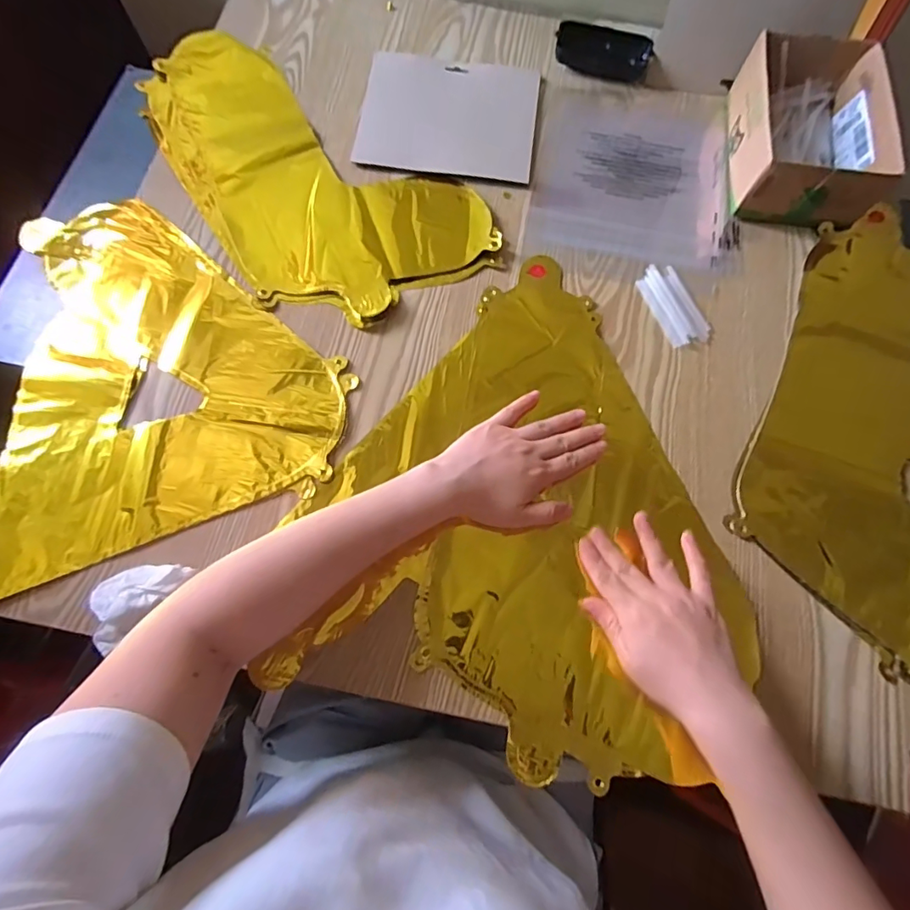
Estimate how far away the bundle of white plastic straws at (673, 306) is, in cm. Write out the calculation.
Edge pixels: (648, 265), (697, 343)
Real size ≈ 8.9 cm
Size in pixels = √((697 − 648)² + (343 − 265)²) = 92 px
Focal length ≈ 500 px
Depth = focal length × real size ÷ size in pixels = 500 × 8.9 ÷ 92 = 48.4 cm
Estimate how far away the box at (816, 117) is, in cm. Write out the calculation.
Edge pixels: (813, 36), (813, 227)
Real size ≈ 19.9 cm
Size in pixels = 227 − 36 = 191 px
Depth = focal length × real size ÷ size in pixels = 500 × 19.9 ÷ 191 = 52.1 cm
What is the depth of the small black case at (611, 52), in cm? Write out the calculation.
Edge pixels: (555, 33), (653, 56)
Real size ≈ 11.7 cm
Size in pixels = √((653 − 555)² + (56 − 33)²) = 101 px
Depth = focal length × real size ÷ size in pixels = 500 × 11.7 ÷ 101 = 57.9 cm
